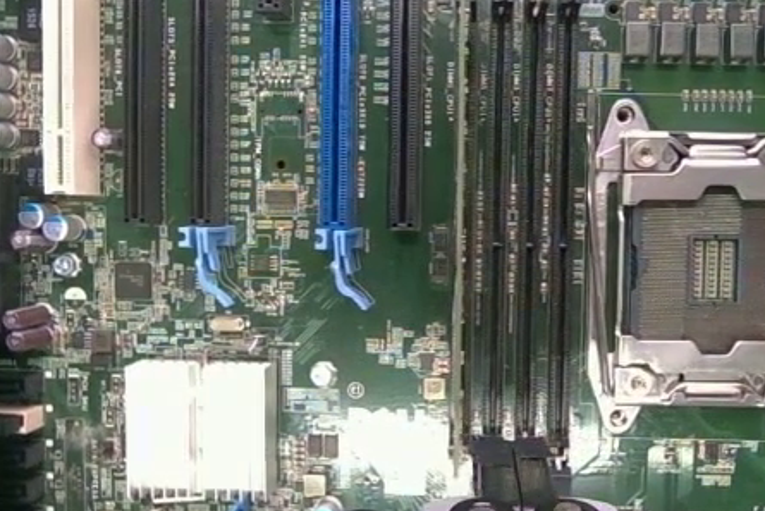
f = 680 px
Operator: In the picture, is the heatsink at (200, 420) further left or further right than the motherboard at (418, 141)?
Robot: left
Operator: With fingers that open to 6.6 cm, is the heatsink narrow enough for the gripper to close around it? Write 1 for yes and 0 for no.
Robot: 1
Operator: The heatsink remains still. In the picture, must the motherboard at (418, 141) travel down or up to get to it?
Robot: down
